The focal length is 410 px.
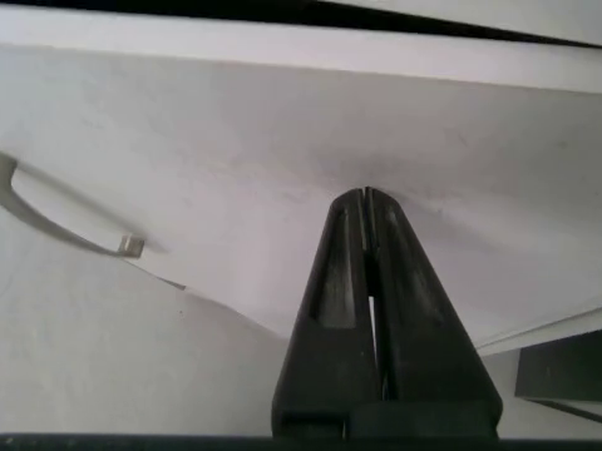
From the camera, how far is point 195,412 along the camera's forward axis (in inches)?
36.14

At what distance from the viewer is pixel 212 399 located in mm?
921

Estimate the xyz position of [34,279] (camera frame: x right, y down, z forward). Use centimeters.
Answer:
(-65.8, 13.5, 107.7)

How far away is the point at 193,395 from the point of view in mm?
929

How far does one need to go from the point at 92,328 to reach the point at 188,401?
0.972 ft

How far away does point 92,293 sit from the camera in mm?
1039

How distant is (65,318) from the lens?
40.61 inches

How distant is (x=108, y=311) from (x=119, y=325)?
4.6cm

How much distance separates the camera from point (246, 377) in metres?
0.922

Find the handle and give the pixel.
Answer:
[40, 222]

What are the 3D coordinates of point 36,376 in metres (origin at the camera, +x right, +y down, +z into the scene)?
(-0.605, 0.349, 1.001)

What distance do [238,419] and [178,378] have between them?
0.164 meters

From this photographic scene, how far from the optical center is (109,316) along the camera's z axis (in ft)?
3.331

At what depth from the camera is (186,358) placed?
95.5 cm

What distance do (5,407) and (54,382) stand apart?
119 mm
